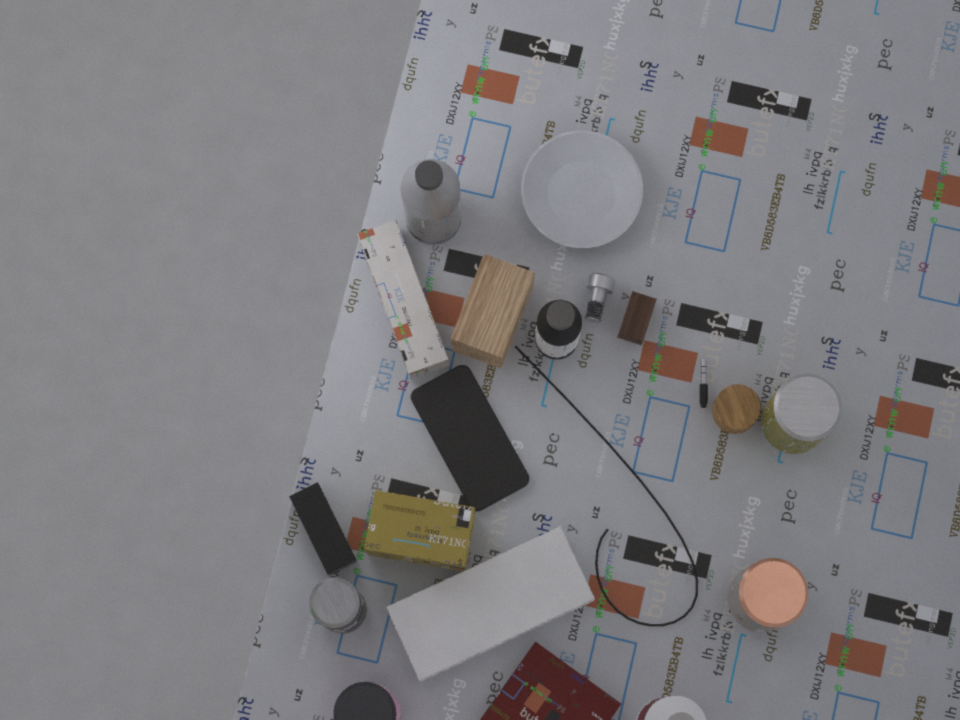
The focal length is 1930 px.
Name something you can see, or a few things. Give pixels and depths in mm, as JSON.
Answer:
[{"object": "bolt", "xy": [598, 295], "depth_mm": 2202}, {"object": "cylinder", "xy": [736, 409], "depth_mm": 2168}]

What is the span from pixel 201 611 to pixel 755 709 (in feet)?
3.644

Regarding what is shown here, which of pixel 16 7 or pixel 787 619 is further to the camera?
pixel 16 7

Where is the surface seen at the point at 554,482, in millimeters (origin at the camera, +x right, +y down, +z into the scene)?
(84, 139, 2187)

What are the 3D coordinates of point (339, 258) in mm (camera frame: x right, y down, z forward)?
(-224, -162, 3077)

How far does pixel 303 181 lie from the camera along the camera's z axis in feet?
10.173

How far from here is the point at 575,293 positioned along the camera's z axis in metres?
2.228

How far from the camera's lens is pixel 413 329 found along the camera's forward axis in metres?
2.180

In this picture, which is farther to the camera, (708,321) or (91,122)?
(91,122)

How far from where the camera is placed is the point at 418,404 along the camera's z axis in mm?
2196

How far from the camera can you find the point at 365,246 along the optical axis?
2.199 meters

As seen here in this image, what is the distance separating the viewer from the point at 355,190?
3098 mm

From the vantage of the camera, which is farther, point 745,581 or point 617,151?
point 617,151

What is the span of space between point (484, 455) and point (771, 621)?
374mm

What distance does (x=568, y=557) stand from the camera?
6.978 feet

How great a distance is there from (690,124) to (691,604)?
0.559 metres

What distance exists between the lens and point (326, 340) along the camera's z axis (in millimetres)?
3052

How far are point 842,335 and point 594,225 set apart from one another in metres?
0.311
